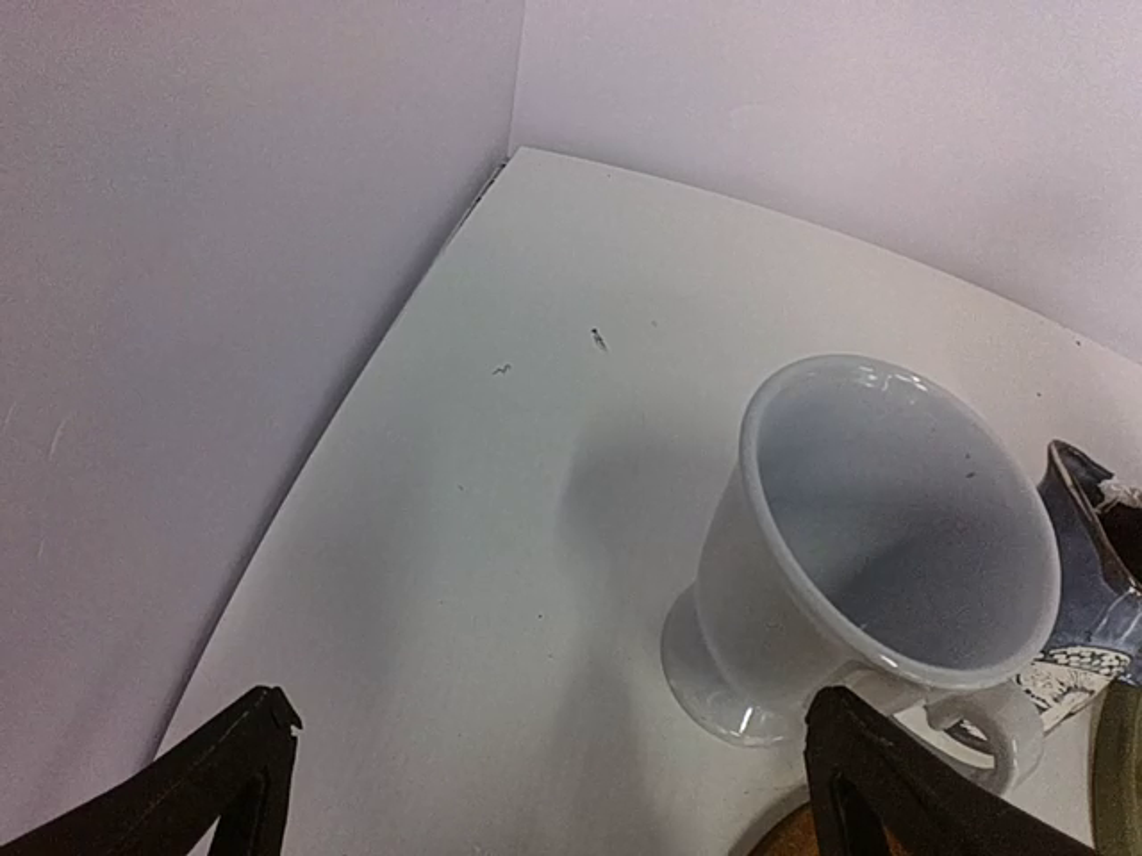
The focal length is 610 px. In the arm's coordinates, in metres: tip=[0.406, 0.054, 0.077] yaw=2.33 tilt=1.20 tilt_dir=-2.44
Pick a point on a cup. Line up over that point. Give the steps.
Cup: at (882, 553)
Going straight down, the gripper lands at: (512, 791)
Gap right in the picture ~ 0.103 m
Gap up in the picture ~ 0.055 m
Picture right, in the arm's axes = (cos(yaw), sin(yaw)) = (cos(2.33), sin(2.33)) = (-0.688, 0.725)
Picture up, in the arm's axes = (-sin(yaw), cos(yaw)) = (-0.725, -0.688)
Move = gap right * picture right + gap up * picture up = 0.103 * (-0.688, 0.725) + 0.055 * (-0.725, -0.688) = (-0.111, 0.037) m
New position = tip + move = (0.406, 0.054) + (-0.111, 0.037) = (0.295, 0.091) m
Distance to move = sqrt((-0.111)**2 + 0.037**2) = 0.117 m
Lined up to begin with (within 0.02 m)? 0.117 >= 0.02, so no
